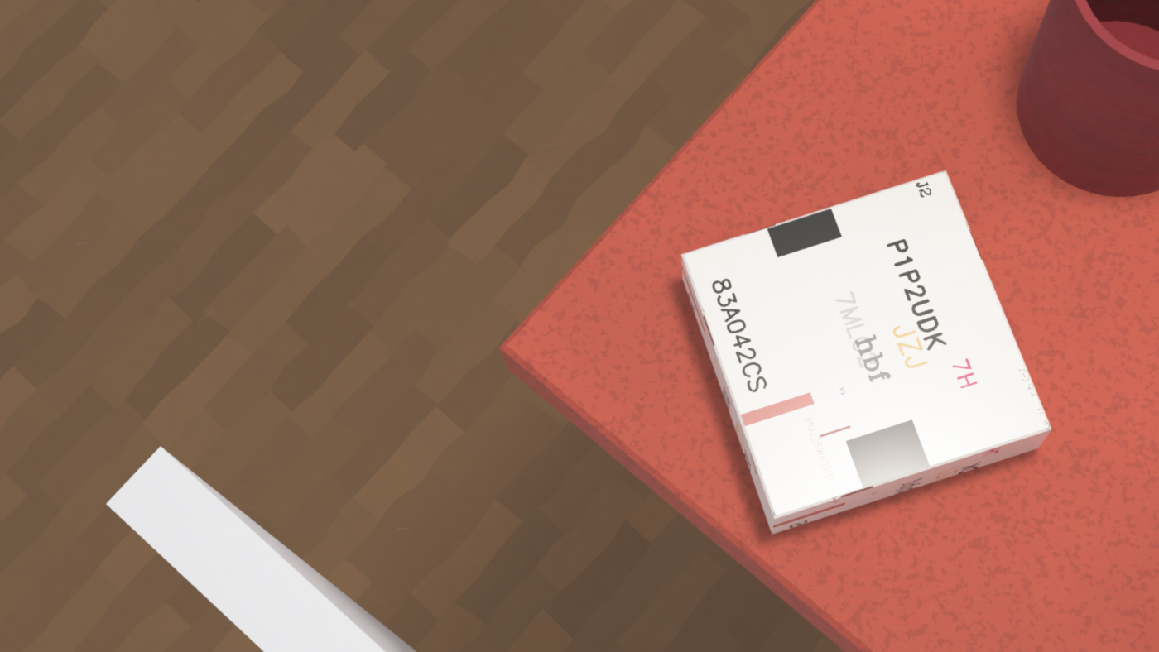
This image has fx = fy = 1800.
The image puts point column 560, row 517 at a depth of 1.26 metres.
The distance between the lens and the box at column 863, row 352 is 0.57 metres.
Measured point to point, point column 448, row 334 and the box at column 863, row 352 are 0.76 metres apart.
Between point column 378, row 582 and point column 287, row 538, the distance is 0.07 metres.
The estimated depth of point column 378, row 582 from the camera is 1.26 metres.
By my estimate, point column 394, row 17 is 1.39 metres from the camera.
